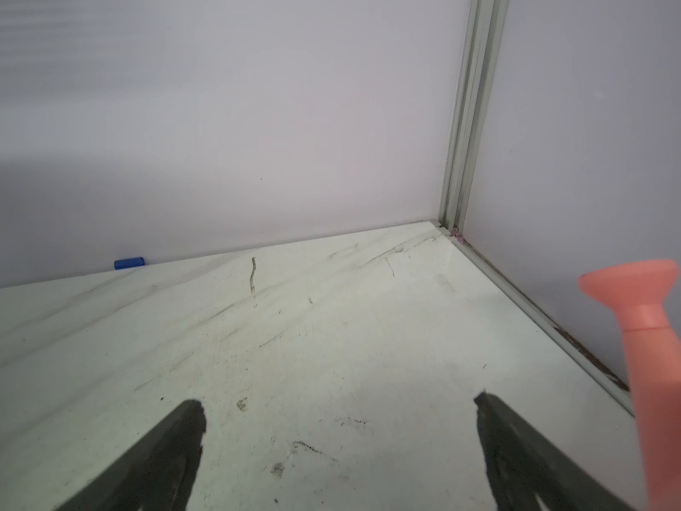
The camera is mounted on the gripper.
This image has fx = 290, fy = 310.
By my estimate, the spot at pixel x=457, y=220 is 49.1 cm from the camera.
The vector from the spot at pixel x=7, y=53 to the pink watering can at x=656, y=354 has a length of 55.8 cm.
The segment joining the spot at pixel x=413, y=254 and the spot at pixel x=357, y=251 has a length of 7.5 cm.
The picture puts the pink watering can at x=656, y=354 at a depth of 14.7 cm.
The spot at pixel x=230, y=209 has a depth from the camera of 41.0 cm.
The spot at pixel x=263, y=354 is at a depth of 26.7 cm.
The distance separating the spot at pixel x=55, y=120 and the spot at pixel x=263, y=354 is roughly 33.9 cm.
